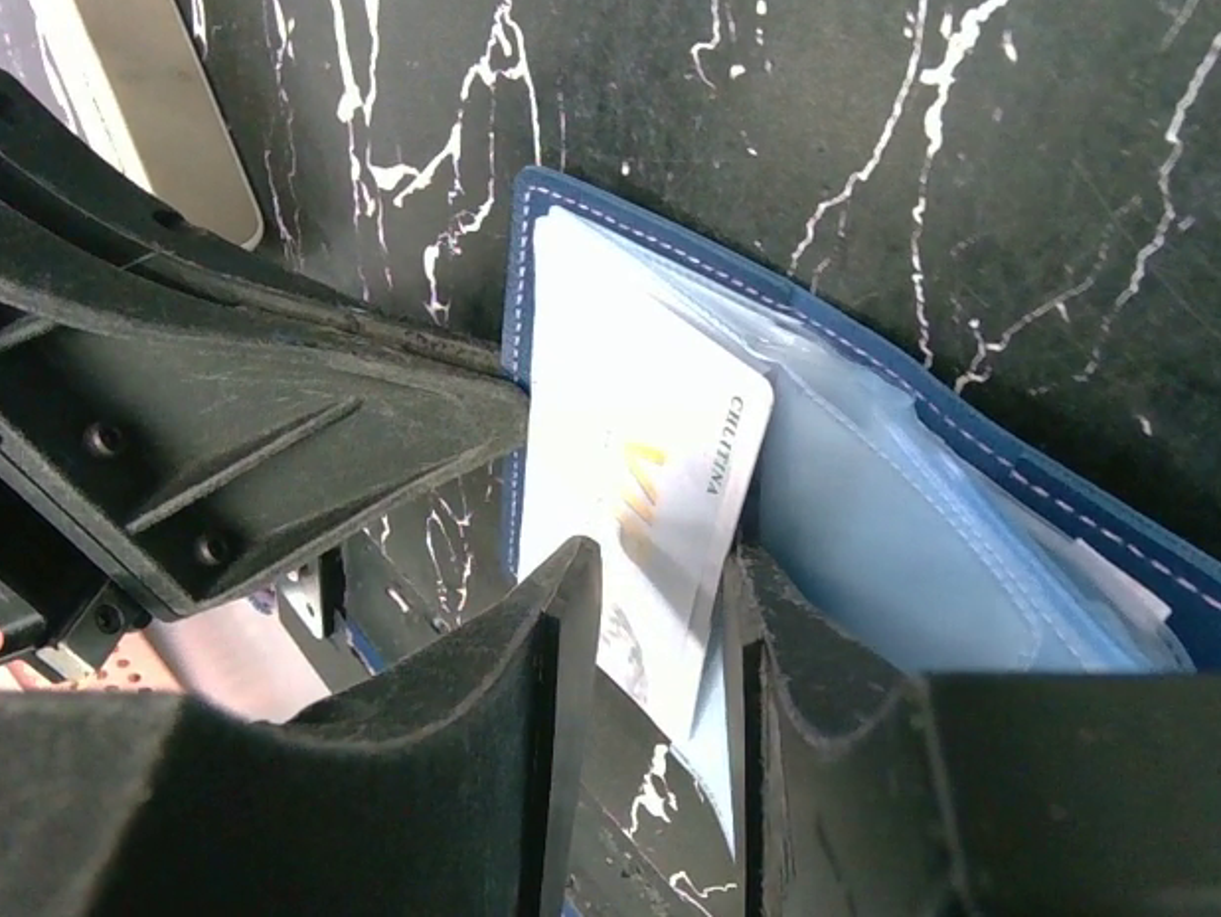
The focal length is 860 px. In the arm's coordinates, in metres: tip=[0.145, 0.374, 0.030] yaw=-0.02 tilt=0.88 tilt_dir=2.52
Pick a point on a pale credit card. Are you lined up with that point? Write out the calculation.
Pale credit card: pixel (649, 404)
Going straight down, the gripper lands at: (668, 546)
Error right in the picture ≈ -0.004 m
Error up in the picture ≈ 0.025 m
Picture right, in the arm's axes = (cos(yaw), sin(yaw)) = (cos(-0.02), sin(-0.02)) = (1.000, -0.020)
Picture up, in the arm's axes = (-sin(yaw), cos(yaw)) = (0.020, 1.000)
Move = error right × picture right + error up × picture up = -0.004 × (1.000, -0.020) + 0.025 × (0.020, 1.000) = (-0.004, 0.025) m
New position = tip + move = (0.145, 0.374) + (-0.004, 0.025) = (0.141, 0.399) m
Distance to move = √((-0.004)² + 0.025²) = 0.025 m
Lined up (within 0.02 m)? 0.025 ≥ 0.02, so no
